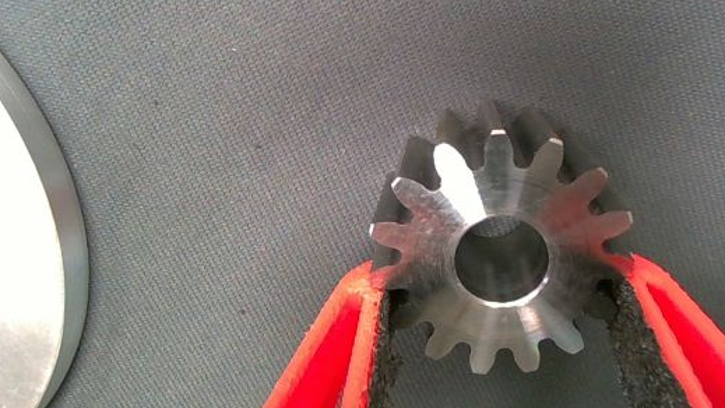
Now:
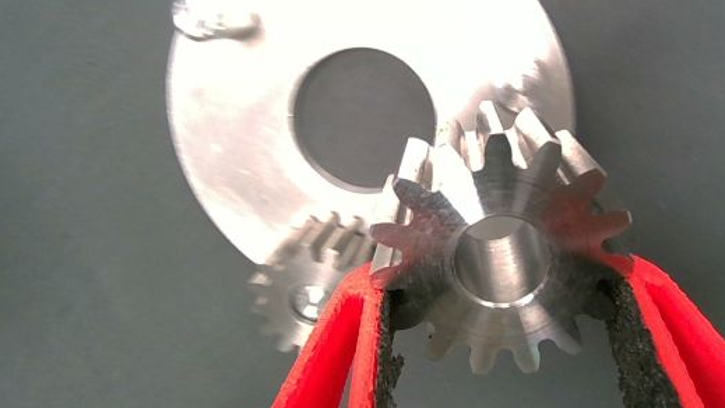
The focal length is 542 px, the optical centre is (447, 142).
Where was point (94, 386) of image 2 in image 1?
out of view
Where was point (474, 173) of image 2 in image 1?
moved
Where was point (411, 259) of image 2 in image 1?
moved
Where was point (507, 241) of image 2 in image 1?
moved
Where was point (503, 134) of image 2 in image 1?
moved
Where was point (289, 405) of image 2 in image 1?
on the gripper
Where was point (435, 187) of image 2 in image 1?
moved
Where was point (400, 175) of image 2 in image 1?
moved
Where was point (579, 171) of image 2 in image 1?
moved
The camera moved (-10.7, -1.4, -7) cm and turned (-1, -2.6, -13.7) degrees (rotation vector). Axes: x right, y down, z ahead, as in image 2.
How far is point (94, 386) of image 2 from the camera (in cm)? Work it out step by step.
In image 1: out of view, so can't triangulate
Depth by eye: about 22.7 cm
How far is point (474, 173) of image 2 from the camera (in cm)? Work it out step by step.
In image 1: it moved, so can't triangulate
Depth by eye: about 7.9 cm
